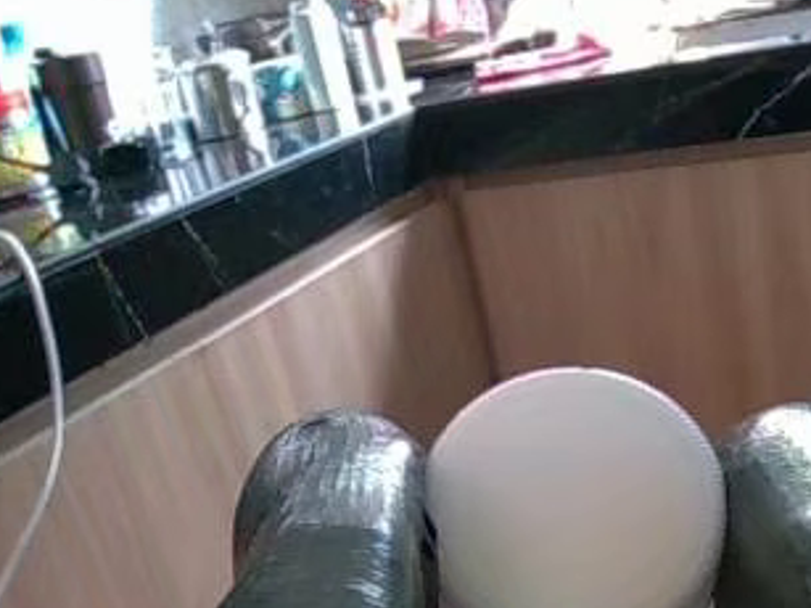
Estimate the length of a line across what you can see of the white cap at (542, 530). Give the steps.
Actual size ≈ 2.5 cm
Endpoints: (437, 530), (722, 530)
Apparent size = 722 - 437 = 285 px
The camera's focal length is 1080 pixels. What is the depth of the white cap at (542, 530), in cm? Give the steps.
Distance from the camera = focal length · actual size / apparent size = 1080 · 2.5 / 285 = 9.5 cm
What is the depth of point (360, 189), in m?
1.122
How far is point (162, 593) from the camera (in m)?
0.891
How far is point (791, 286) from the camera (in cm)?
124.3
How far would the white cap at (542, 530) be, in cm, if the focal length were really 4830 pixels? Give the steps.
Distance from the camera = focal length · actual size / apparent size = 4830 · 2.5 / 285 = 42.4 cm
